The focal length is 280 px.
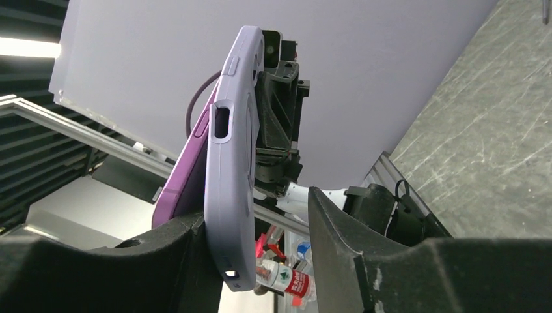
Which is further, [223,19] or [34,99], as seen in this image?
[34,99]

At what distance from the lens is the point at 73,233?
9.607 ft

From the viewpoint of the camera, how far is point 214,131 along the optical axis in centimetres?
11.1

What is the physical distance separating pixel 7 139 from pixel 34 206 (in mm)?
920

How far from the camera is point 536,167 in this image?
0.360 metres

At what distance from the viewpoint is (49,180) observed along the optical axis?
3020 millimetres

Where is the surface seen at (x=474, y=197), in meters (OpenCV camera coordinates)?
(0.296, 0.064, 0.427)

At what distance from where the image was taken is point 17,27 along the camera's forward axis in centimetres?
202.9

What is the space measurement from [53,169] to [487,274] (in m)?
3.887

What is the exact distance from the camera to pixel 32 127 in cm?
253.8

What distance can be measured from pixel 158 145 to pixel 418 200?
2.259 ft

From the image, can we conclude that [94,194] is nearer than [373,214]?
No

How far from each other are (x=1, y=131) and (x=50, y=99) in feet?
1.420

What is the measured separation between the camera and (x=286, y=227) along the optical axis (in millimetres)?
811

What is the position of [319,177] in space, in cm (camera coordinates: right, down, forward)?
(10.8, 6.2, 80.0)

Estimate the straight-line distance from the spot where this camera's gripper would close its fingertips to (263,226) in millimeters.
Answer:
1339

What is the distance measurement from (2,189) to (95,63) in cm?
268.9

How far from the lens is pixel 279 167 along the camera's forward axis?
0.341 metres

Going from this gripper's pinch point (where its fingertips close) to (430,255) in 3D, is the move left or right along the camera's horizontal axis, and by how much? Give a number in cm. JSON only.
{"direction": "right", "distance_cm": 2.3}

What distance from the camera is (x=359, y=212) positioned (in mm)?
447

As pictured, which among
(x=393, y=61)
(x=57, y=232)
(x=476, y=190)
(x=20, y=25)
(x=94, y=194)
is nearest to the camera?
(x=476, y=190)

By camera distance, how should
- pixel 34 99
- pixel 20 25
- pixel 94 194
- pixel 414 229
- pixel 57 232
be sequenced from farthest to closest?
1. pixel 94 194
2. pixel 57 232
3. pixel 34 99
4. pixel 20 25
5. pixel 414 229

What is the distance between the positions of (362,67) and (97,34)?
2.201 ft

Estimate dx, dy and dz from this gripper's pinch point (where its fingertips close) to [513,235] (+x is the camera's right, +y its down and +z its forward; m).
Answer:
(0.297, 0.081, 0.202)

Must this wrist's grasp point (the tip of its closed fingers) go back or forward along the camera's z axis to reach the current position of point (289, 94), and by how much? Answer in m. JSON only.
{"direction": "forward", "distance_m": 0.115}

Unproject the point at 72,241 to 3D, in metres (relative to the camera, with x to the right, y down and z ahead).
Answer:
(-2.187, 0.904, 2.928)

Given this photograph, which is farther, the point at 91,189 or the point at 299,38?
the point at 91,189
